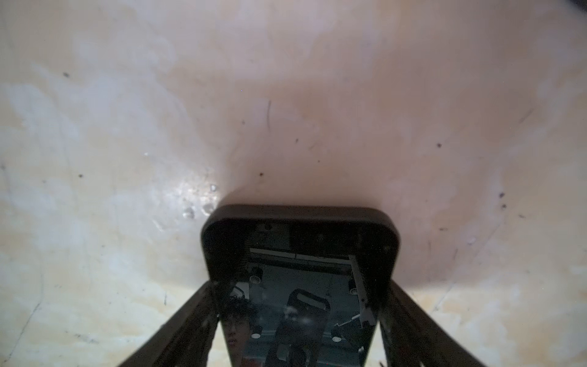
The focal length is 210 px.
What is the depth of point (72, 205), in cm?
7.8
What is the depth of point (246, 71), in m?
0.060
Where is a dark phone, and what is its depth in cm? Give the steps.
Location: (300, 264)
Endpoints: (212, 285), (387, 288)
Span in pixels = √((387 - 212)² + (288 - 285)²) = 175 px
True span ≈ 7.0 cm
Depth = focal length × true span / span in pixels = 210 × 7.0 / 175 = 8.4 cm
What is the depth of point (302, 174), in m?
0.073
